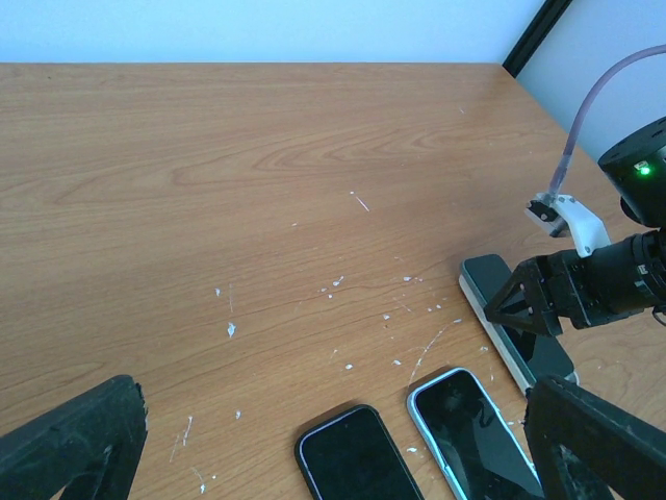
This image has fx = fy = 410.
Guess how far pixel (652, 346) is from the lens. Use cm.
about 48.8 cm
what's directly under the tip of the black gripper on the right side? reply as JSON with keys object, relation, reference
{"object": "dark-screened phone-like slab", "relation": "under", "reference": "black gripper on the right"}
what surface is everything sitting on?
Everything is on a brown wood-grain tabletop with small white scraps scattered on it.
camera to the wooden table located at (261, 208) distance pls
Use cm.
about 43.5 cm
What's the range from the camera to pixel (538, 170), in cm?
about 63.7 cm
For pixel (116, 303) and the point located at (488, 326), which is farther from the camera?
the point located at (488, 326)
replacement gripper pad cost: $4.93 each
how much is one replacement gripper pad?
One replacement gripper pad costs $4.93.
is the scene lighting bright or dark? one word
Bright
